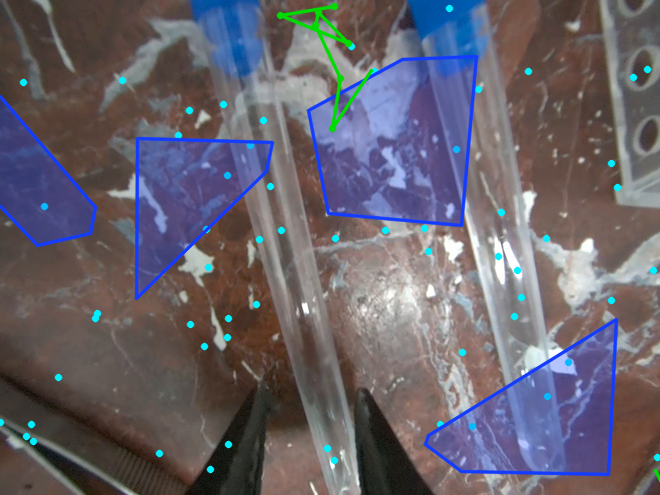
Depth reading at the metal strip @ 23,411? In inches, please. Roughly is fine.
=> About 3 inches from the camera.
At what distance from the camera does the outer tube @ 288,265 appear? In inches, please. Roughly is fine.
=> 3 inches.
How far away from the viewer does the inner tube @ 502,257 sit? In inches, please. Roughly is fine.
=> The inner tube @ 502,257 sits about 4 inches away.
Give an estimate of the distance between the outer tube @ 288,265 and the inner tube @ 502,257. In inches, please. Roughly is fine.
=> I'd say 3 inches.
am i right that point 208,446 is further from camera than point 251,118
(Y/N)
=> Y
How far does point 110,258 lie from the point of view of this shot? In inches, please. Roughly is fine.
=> I'd say 3 inches.
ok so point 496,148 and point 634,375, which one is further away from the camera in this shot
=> Point 634,375, it's more distant.
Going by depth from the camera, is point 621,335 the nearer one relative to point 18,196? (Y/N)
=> N
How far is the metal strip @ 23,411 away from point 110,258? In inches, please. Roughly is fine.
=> 2 inches
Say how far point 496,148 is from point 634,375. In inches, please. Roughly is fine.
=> Close to 4 inches.
